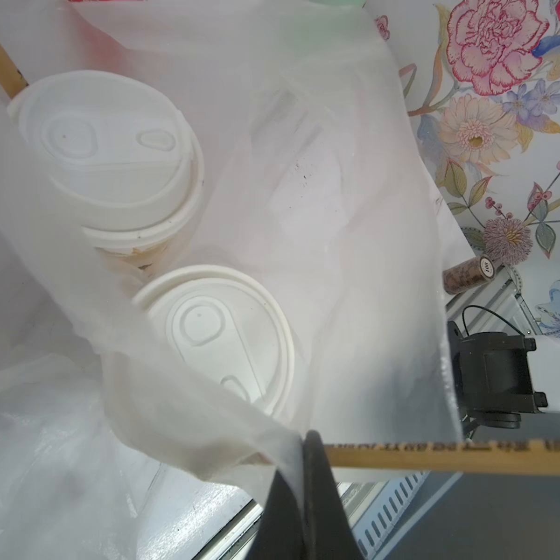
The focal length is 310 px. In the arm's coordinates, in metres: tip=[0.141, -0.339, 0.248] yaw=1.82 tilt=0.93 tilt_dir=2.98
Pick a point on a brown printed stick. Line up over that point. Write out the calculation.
Brown printed stick: pixel (540, 450)
Where the gripper would land: (183, 416)
Error right in the image ≈ 0.029 m
Error up in the image ≈ 0.004 m
Image right, in the arm's axes = (cos(yaw), sin(yaw)) = (cos(1.82), sin(1.82)) = (-0.247, 0.969)
Image up, in the arm's axes = (-sin(yaw), cos(yaw)) = (-0.969, -0.247)
Move = error right × image right + error up × image up = 0.029 × (-0.247, 0.969) + 0.004 × (-0.969, -0.247) = (-0.011, 0.027) m
New position = tip + move = (0.141, -0.339) + (-0.011, 0.027) = (0.130, -0.312) m
Distance to move = √((-0.011)² + 0.027²) = 0.029 m
Lined up before the move (within 0.02 m)? 0.029 ≥ 0.02, so no
